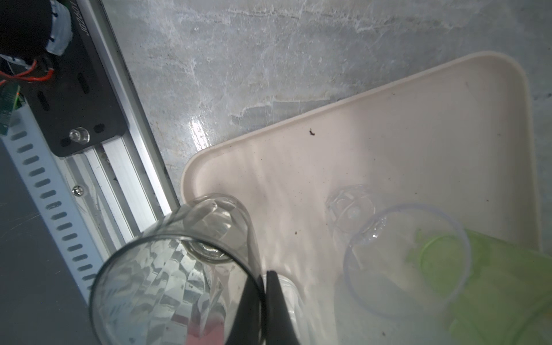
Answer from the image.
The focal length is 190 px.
Estimate the camera's range to the surface at (459, 18). -> 14 cm
What distance is the mount seen at (75, 98) from the camera at? -> 16 cm
In this picture, how far from the camera is the surface at (163, 187)? -> 18 cm
Let me know whether the surface at (266, 128) is farther from the camera than 39 cm. Answer yes or no. -> no
Please estimate how far the mount seen at (75, 98) lies from the surface at (163, 187). -> 10 cm
